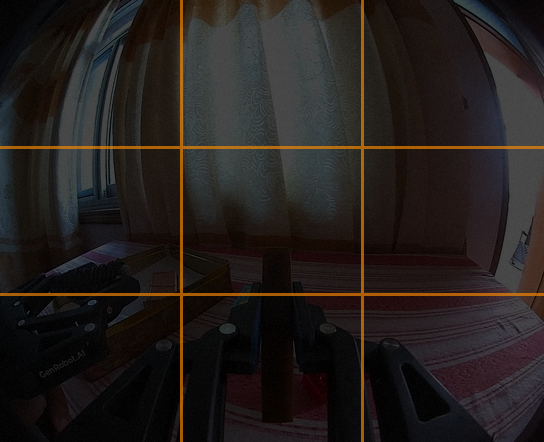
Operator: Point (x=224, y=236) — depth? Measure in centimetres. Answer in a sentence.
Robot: Point (x=224, y=236) lies at roughly 53.3 centimeters from the camera.
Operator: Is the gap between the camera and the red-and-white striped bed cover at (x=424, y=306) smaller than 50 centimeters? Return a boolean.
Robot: True
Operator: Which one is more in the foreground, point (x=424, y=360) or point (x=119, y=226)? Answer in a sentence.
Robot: Between point (x=119, y=226) and point (x=424, y=360), the nearer to the camera turns out to be point (x=424, y=360).
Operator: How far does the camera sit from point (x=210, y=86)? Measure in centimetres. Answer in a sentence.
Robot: Along the camera's viewing axis, point (x=210, y=86) is 43.7 centimeters out.
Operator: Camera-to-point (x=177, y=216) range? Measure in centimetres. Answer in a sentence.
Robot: Measured from the camera, point (x=177, y=216) is 53.4 centimeters away.
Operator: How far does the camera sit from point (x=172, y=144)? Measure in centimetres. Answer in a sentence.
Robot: In camera coordinates, point (x=172, y=144) has a depth of 45.9 centimeters.
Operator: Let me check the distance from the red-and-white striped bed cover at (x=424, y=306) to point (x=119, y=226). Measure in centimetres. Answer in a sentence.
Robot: The direct distance between the red-and-white striped bed cover at (x=424, y=306) and point (x=119, y=226) works out to 94.8 centimeters.
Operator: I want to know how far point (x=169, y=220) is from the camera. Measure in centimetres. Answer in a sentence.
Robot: The picture puts point (x=169, y=220) at a depth of 54.2 centimeters.
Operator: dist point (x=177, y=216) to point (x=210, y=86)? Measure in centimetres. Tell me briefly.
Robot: Straight-line distance, point (x=177, y=216) to point (x=210, y=86): 37.3 centimeters.
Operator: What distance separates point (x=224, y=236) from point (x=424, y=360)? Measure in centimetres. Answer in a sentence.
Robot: The vector from point (x=224, y=236) to point (x=424, y=360) has a length of 50.0 centimeters.
